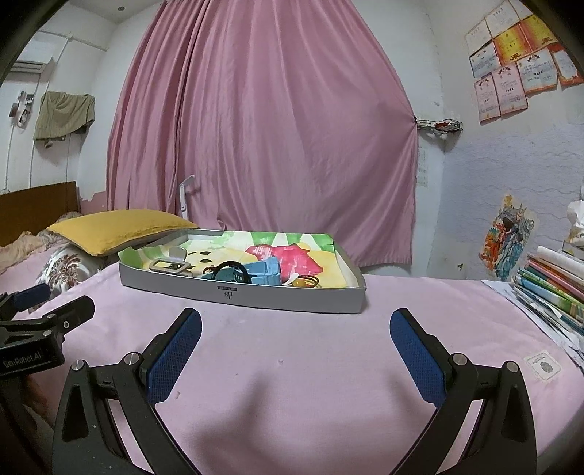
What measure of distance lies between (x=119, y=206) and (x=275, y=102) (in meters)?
1.563

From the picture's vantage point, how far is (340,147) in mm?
1221

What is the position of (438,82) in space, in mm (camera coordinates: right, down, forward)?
(1059, -1195, 1044)

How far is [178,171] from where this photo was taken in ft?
4.485

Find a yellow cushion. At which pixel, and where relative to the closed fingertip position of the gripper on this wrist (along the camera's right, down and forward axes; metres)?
[117,228], offset (-0.547, -0.091, 0.408)

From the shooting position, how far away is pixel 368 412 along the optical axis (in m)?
0.125

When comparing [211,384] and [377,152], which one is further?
[377,152]

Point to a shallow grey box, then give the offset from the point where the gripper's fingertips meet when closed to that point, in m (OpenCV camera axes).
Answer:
(292, 301), offset (-0.002, 0.027, 0.124)

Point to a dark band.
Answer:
[244,273]

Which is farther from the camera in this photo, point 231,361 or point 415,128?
point 415,128

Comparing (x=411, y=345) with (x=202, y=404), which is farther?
(x=202, y=404)

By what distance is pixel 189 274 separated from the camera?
285 mm

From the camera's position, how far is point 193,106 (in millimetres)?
1266

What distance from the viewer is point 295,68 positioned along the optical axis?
1.102m

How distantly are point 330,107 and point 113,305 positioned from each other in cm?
140.0

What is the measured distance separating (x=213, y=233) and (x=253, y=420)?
42.6cm

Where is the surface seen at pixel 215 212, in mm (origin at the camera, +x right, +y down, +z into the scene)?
(-529, -234, 1456)

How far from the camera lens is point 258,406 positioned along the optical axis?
0.424 ft

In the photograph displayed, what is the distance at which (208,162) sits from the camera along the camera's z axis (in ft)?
4.518

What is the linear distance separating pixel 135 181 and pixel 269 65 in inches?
52.87
